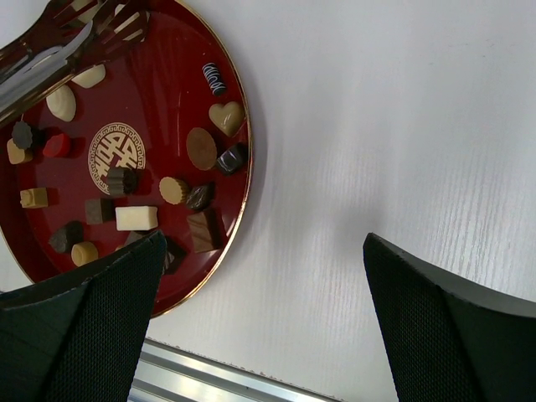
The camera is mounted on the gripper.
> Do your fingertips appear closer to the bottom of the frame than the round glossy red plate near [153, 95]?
Yes.
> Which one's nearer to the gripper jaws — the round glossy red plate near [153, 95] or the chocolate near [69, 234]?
Pretty sure it's the round glossy red plate.
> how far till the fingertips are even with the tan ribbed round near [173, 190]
10.0 centimeters ahead.
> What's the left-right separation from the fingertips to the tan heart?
3.1 centimeters left.
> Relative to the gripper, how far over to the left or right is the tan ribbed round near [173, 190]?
7.7 centimeters left or so.
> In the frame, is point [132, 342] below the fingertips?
Yes.
